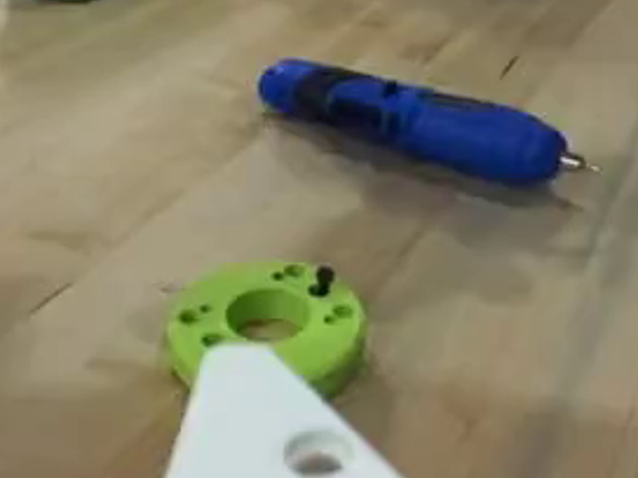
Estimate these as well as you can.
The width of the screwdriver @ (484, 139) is 4.2 centimetres.
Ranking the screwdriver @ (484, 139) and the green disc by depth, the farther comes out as the screwdriver.
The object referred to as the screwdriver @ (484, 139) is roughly 22.3 centimetres long.
